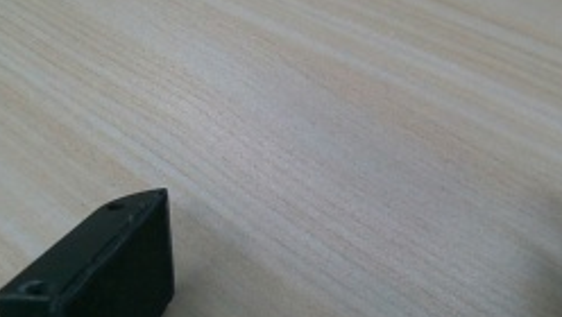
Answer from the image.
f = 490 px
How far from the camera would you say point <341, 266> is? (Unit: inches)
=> That's 4 in.
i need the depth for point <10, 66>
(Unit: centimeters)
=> Approximately 14 cm.
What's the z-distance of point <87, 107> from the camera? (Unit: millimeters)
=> Close to 133 mm.
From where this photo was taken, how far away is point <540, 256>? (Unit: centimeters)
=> I'd estimate 10 cm.
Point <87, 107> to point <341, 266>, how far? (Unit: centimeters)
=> I get 8 cm.
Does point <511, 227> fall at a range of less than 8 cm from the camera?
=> No.
